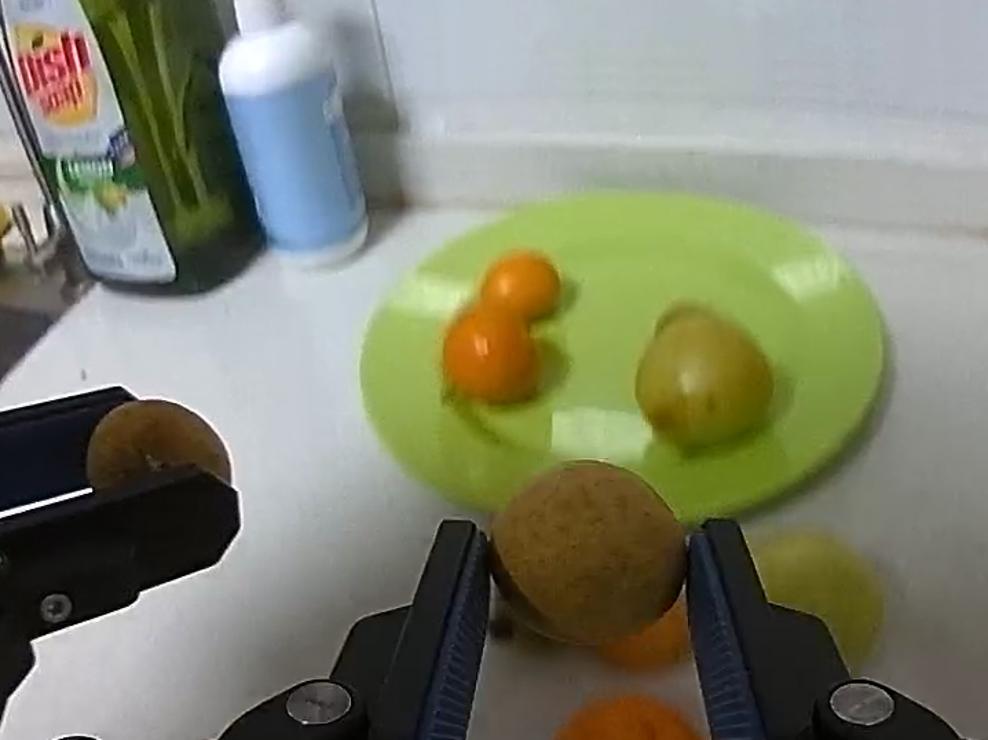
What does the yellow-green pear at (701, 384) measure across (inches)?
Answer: 1.9 inches.
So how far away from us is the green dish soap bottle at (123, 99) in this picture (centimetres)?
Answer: 37.1 centimetres.
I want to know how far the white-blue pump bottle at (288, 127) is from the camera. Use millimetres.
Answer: 399 millimetres.
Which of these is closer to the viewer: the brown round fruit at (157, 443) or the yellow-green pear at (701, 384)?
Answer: The brown round fruit.
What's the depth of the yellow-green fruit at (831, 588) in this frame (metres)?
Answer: 0.222 metres.
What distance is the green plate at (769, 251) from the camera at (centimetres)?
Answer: 40.1 centimetres.
